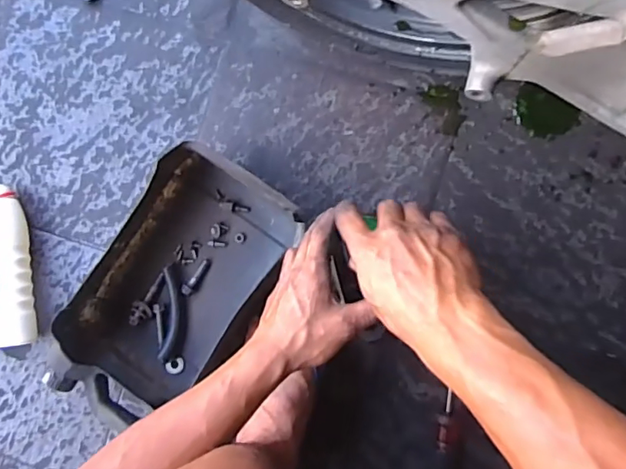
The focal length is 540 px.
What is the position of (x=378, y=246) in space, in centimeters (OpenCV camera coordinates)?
(4.9, 0.9, 42.2)

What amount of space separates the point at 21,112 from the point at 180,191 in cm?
23.4

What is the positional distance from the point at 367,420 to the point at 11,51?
64.2 centimetres

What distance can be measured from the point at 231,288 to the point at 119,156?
0.715 feet

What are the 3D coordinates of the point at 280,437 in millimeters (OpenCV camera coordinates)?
(-33, 202, 534)

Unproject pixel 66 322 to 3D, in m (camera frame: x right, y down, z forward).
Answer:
(-0.296, 0.106, 0.621)

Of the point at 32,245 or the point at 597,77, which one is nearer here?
the point at 597,77

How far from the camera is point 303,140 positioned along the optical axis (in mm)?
660

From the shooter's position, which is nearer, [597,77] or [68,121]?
[597,77]

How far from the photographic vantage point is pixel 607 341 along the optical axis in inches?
25.68

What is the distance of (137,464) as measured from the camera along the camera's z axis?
389 millimetres

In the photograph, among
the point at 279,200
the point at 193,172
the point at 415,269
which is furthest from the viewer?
the point at 193,172

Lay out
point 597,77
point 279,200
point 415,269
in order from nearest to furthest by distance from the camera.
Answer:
point 415,269 → point 597,77 → point 279,200

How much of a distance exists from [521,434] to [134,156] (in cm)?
52.4

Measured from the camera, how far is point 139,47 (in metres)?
0.657

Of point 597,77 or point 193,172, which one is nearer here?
point 597,77

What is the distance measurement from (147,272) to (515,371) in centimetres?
45.4

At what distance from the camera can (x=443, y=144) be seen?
65.8 centimetres

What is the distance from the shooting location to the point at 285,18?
0.600m

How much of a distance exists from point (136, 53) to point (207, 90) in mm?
102

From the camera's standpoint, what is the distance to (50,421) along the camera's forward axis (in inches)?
25.89

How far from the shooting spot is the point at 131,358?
64.3cm

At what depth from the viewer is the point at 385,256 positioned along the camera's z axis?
41.5cm
